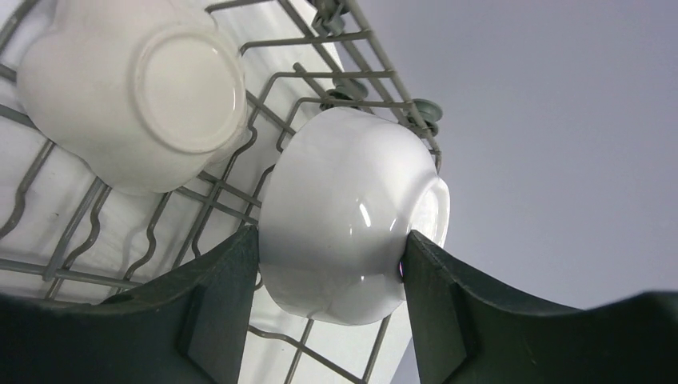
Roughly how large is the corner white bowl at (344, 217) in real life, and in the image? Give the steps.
Real span ≈ 9.3 cm
Opposite edges: (330, 322), (377, 117)
Apparent span = √((377 - 330)² + (322 - 117)²) = 210 px
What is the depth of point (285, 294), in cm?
14.8
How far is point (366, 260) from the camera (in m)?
0.133
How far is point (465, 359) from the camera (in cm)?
7.5
